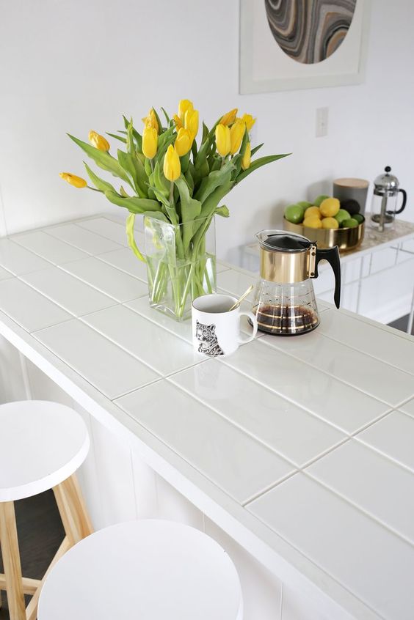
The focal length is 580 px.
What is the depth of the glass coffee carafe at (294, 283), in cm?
110.8
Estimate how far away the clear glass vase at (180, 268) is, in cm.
118.8
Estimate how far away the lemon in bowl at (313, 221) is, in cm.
235.5
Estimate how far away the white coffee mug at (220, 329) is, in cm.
105.8
